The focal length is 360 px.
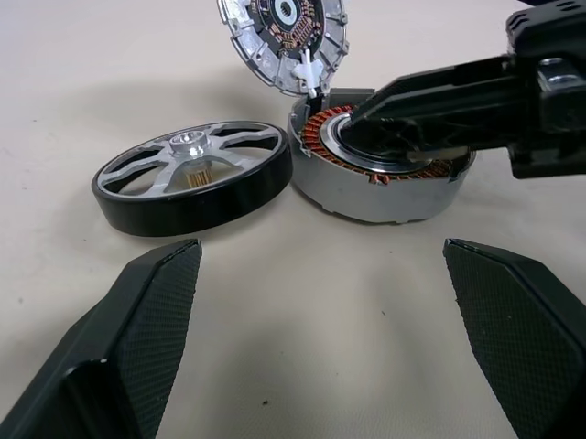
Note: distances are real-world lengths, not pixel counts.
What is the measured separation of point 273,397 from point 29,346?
3.15 inches

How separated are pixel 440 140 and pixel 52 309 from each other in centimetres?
15.9

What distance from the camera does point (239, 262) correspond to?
0.145 metres

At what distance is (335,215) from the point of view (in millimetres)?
172

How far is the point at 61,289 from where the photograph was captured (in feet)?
0.428

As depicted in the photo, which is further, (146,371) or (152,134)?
(152,134)

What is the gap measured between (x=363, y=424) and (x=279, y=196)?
0.351ft

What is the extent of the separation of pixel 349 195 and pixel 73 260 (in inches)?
4.55

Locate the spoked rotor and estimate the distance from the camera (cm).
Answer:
(193,178), 15.1 cm

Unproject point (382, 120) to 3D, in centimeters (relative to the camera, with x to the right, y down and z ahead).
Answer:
(3.7, -4.3, 14.9)

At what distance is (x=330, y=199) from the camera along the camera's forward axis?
16.3 cm

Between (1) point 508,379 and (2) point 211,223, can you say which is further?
(2) point 211,223

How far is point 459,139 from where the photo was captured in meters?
0.140

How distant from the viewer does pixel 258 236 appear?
15.7cm

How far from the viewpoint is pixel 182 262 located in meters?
0.088

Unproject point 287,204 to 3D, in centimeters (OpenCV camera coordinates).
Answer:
(-0.3, -0.9, 17.5)

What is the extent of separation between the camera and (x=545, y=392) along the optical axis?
62 millimetres

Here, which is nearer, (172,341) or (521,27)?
(172,341)
